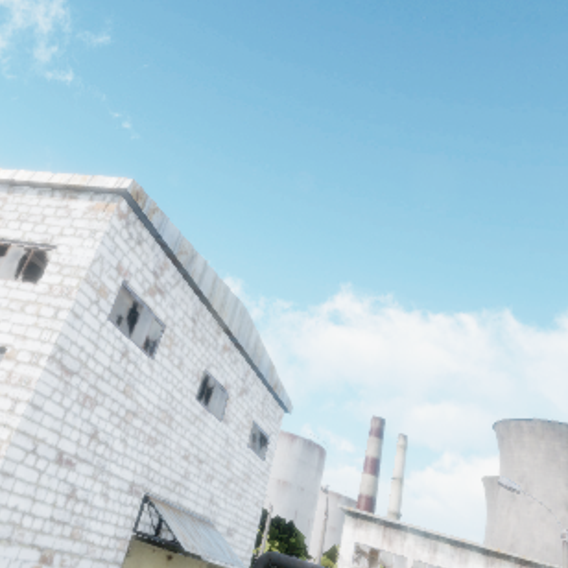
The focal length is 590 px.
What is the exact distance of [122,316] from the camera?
23341 millimetres

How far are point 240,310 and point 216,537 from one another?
7.41 m

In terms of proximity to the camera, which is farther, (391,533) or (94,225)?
(391,533)

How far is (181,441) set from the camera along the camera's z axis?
1926 cm

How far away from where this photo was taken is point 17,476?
12039 millimetres

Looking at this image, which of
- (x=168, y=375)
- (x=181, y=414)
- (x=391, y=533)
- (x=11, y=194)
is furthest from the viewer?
(x=391, y=533)

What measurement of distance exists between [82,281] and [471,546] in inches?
1650

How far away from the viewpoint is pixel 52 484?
13191mm

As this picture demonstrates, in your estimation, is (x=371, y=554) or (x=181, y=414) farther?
(x=371, y=554)

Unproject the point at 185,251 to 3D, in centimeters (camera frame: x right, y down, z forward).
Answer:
(-292, -100, 1696)

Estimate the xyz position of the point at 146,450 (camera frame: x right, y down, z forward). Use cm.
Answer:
(-391, 446, 1711)

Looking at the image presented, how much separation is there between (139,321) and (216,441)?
5.89 metres

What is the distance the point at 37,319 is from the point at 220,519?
1347 centimetres

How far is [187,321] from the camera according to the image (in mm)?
18429

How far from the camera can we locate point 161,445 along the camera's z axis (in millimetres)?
17942

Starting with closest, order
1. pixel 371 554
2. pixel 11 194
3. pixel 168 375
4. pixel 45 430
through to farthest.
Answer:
pixel 45 430 → pixel 11 194 → pixel 168 375 → pixel 371 554

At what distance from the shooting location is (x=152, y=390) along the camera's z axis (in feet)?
55.4

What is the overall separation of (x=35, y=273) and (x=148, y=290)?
8.00 metres

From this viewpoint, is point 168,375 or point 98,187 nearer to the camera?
point 98,187

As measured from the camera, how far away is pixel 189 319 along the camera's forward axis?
18.5 m

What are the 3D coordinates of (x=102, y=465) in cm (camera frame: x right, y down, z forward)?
(-451, 429, 1501)

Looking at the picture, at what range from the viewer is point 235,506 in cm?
2491

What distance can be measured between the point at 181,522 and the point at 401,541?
3330 cm
